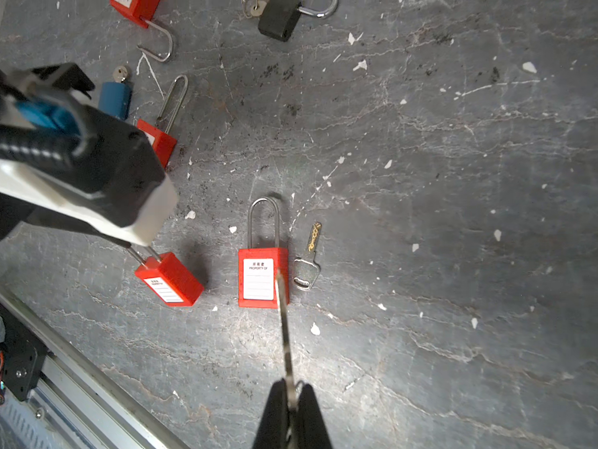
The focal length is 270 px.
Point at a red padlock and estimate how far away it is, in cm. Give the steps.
Pixel: (262, 262)
Edges: (238, 253), (287, 253)
Size in the image = 287 − 238 = 49 px
True size ≈ 4.1 cm
Depth = focal length × true size / size in the image = 270 × 4.1 / 49 = 22.6 cm
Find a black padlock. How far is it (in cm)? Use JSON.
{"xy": [283, 22], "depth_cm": 23.4}
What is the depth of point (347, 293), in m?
0.212
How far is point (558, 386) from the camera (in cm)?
16.4
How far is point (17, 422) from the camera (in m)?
0.349
